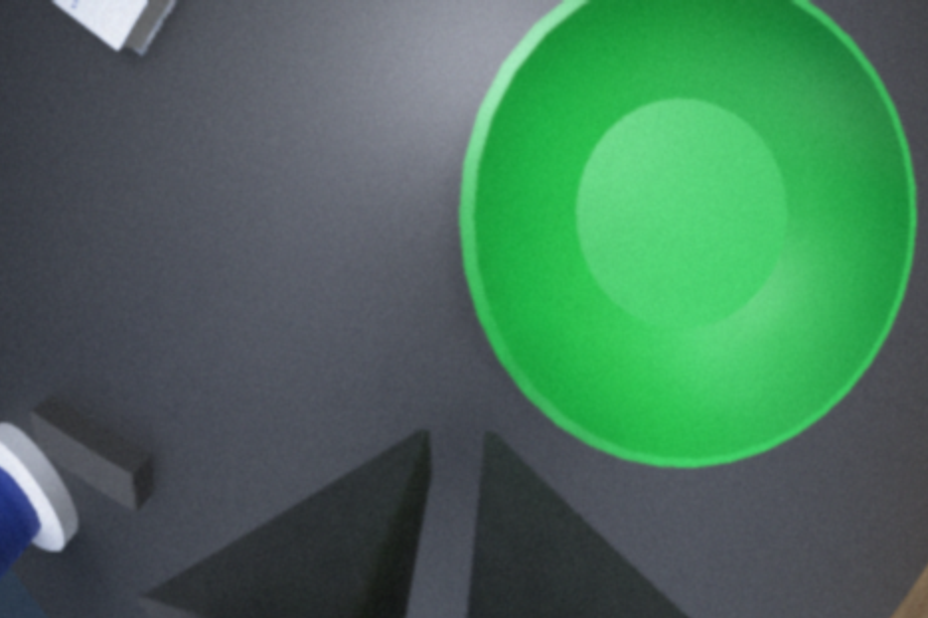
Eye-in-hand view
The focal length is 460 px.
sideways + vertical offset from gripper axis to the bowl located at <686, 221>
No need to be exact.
Right: 7 centimetres, then up: 5 centimetres.
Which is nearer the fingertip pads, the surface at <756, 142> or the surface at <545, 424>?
The surface at <545, 424>.
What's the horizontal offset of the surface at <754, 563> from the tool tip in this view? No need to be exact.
Right: 14 centimetres.
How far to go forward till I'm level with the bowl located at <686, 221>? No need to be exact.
5 centimetres.
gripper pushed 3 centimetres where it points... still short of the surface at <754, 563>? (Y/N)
Y.
